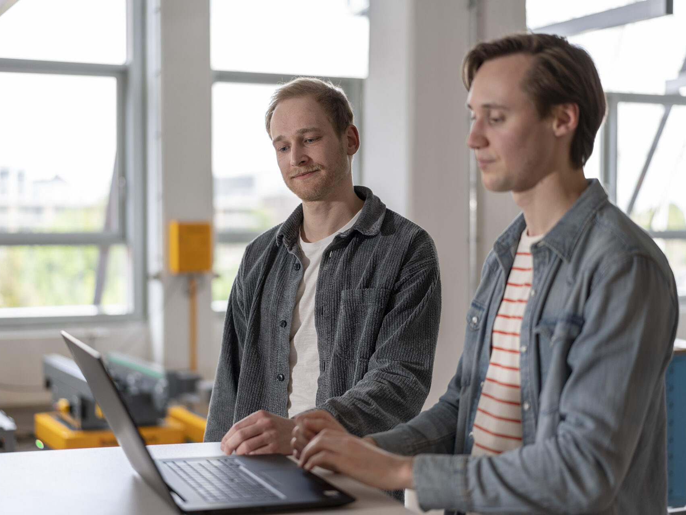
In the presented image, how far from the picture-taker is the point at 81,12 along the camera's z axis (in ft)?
18.8

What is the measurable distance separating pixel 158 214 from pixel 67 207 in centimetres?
75

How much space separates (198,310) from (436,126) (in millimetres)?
2299

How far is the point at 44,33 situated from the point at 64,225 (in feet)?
4.53

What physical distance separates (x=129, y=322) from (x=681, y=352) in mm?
3974

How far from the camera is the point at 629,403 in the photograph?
3.47 ft

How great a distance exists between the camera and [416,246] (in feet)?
6.15

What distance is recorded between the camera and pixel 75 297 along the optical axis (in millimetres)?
5870

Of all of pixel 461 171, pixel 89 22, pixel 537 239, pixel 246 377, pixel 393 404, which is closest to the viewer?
pixel 537 239

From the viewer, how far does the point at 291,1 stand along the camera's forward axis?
6211 millimetres

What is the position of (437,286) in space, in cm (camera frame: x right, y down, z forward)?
(22, 7, 185)

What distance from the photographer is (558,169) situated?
1.24 metres

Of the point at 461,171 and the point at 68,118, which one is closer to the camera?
the point at 461,171

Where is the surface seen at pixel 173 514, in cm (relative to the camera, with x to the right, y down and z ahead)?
(-24, 36, 112)

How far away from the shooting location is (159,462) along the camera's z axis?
1.37m

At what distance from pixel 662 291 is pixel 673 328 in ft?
0.21

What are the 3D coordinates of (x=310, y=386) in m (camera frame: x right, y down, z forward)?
(-0.08, 0.30, 1.87)

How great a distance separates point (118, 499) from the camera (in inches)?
47.0

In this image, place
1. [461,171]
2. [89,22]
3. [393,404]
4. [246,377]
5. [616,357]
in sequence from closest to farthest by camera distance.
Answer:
[616,357], [393,404], [246,377], [461,171], [89,22]

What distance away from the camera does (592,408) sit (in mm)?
1052

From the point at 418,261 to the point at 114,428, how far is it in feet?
2.63

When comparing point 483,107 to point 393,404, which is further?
point 393,404

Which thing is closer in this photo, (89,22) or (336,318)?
(336,318)
